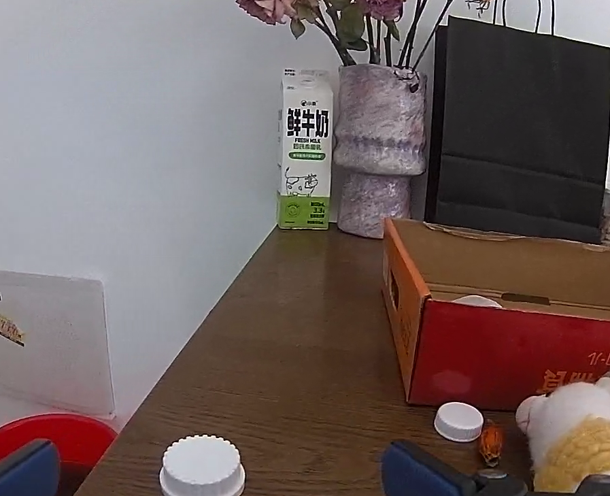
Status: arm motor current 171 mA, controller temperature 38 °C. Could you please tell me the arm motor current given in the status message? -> 171 mA
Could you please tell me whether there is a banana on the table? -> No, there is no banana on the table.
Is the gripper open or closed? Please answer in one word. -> Open
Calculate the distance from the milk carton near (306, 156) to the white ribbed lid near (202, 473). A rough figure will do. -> around 22in
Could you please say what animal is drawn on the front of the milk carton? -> A cow, in line art
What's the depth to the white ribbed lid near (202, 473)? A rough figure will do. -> around 8in
